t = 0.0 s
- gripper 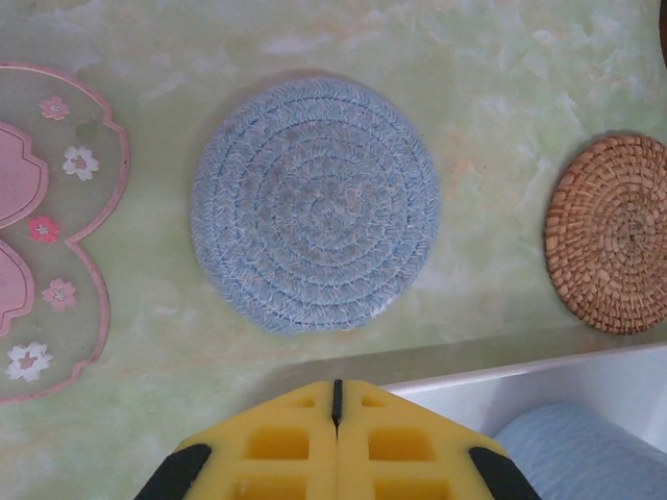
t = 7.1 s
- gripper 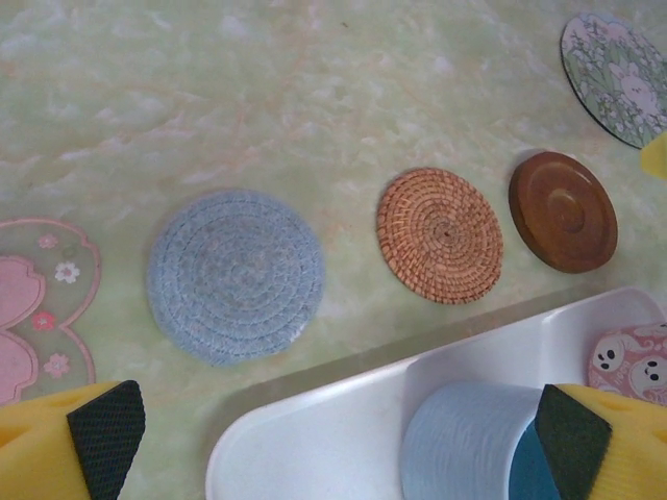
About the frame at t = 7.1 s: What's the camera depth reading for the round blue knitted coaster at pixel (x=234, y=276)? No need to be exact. Its depth is about 25 cm.
